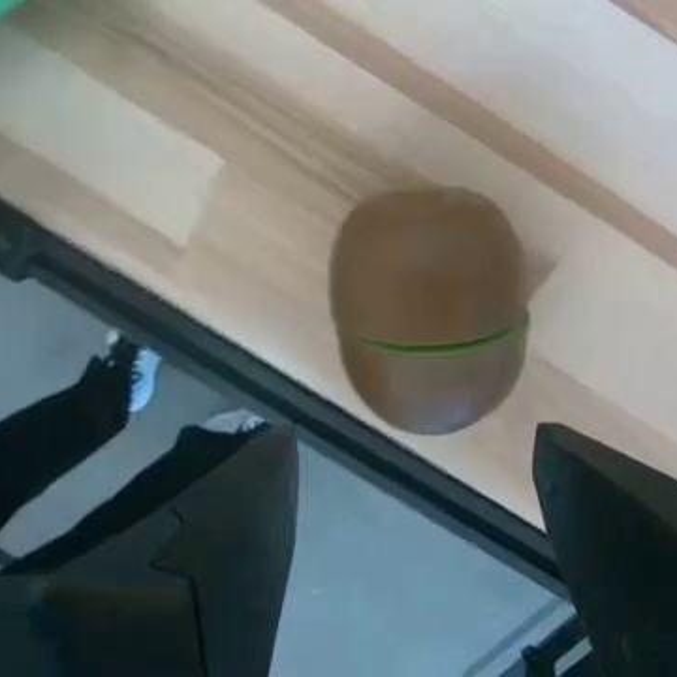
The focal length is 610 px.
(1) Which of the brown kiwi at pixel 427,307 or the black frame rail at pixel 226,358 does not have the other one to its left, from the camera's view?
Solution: the black frame rail
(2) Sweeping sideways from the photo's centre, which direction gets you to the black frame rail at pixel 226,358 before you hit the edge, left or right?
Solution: left
